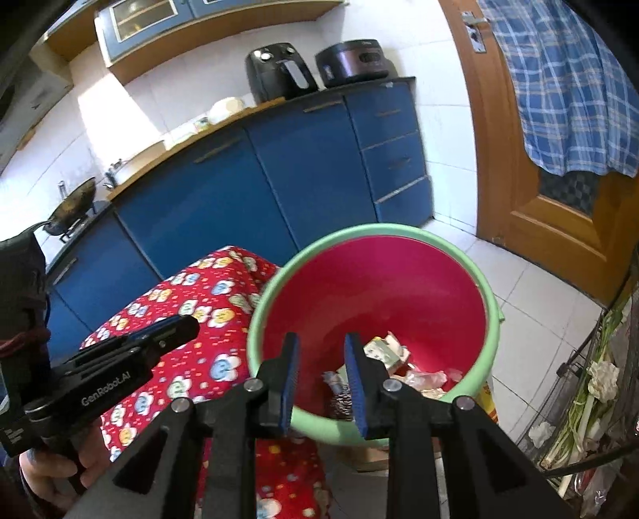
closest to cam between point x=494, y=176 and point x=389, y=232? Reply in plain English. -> Point x=389, y=232, it seems.
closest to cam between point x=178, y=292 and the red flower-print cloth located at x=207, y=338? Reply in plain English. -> The red flower-print cloth located at x=207, y=338, it seems.
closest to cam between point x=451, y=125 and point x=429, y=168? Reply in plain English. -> Point x=451, y=125, it seems.
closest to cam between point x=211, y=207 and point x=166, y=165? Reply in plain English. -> Point x=166, y=165, it seems.
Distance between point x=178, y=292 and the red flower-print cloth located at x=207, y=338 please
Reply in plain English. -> Estimated: 18.3 centimetres.
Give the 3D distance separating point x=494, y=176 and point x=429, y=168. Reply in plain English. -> About 37.4 centimetres, straight-line.
